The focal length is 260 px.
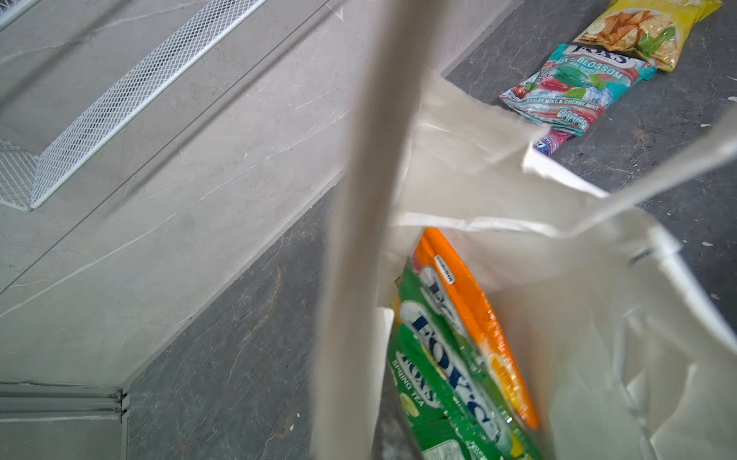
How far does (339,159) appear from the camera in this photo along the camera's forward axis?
21.04 inches

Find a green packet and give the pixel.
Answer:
(442,370)

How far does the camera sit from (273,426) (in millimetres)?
339

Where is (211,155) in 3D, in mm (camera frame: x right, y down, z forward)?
(-243, -92, 400)

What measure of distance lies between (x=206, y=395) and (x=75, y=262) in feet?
0.860

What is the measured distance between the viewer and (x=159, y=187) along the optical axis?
382 mm

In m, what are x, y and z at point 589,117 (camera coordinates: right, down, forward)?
(0.303, -0.130, 0.354)

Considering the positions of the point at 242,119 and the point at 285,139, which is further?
the point at 285,139

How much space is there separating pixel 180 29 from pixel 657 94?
2.028 feet

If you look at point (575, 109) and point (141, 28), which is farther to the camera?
point (575, 109)

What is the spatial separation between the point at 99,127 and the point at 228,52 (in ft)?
0.578

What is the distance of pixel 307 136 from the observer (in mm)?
474

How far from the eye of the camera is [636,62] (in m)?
0.360

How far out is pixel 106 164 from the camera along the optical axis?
1.105ft

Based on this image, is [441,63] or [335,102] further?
[441,63]

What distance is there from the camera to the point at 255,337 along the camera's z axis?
16.42 inches

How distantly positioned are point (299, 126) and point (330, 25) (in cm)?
15.4

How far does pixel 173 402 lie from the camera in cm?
42.1

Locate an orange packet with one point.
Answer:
[470, 311]
